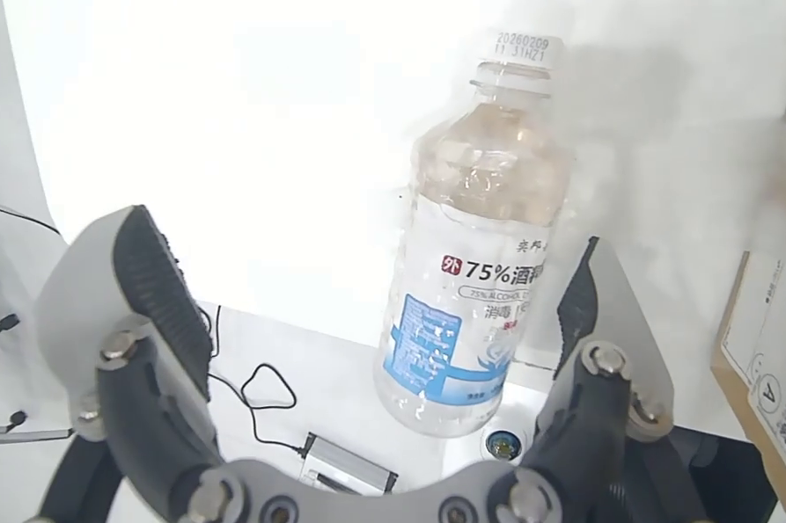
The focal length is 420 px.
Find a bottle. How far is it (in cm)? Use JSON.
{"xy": [491, 173], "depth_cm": 14.8}
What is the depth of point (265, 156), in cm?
24.3
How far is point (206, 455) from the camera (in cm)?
6.8
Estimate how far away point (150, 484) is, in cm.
6.0
